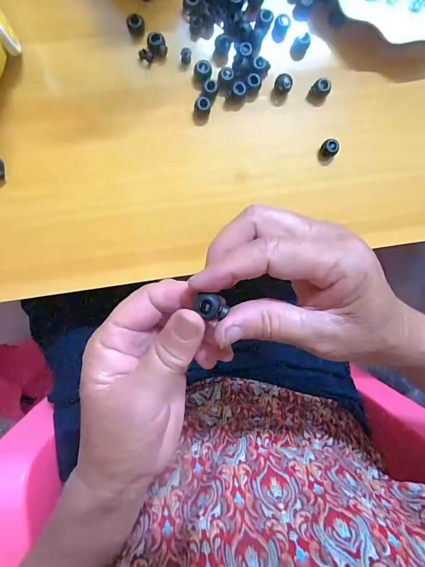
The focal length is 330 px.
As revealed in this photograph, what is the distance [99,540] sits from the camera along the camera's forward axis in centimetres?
21.1

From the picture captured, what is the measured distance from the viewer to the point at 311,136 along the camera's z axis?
0.318m

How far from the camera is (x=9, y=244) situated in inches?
13.32

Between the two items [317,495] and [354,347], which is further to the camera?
[317,495]

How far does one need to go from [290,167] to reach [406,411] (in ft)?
1.017

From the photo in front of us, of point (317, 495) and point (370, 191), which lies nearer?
point (317, 495)

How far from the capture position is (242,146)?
310mm

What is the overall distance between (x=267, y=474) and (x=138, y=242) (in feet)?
0.821

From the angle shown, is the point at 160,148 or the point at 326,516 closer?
the point at 326,516

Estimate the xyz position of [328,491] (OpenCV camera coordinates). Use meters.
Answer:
(0.086, 0.154, 0.248)

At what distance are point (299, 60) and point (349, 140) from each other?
0.292 feet

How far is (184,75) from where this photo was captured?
30.3cm

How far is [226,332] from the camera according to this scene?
0.170m

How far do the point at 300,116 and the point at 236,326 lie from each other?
0.791 feet

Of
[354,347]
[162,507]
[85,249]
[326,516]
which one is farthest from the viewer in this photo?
[85,249]

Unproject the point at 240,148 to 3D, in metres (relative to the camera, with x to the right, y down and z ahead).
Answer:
(0.026, -0.125, 0.310)

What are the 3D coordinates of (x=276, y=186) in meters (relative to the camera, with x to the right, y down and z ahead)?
(0.060, -0.091, 0.314)

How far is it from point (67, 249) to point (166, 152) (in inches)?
5.94

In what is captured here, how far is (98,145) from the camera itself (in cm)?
31.2

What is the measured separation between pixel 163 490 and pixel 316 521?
11.7 cm

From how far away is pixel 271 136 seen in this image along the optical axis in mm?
313

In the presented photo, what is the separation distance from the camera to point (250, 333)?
17.6 cm

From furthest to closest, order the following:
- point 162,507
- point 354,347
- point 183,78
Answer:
point 183,78 > point 162,507 > point 354,347
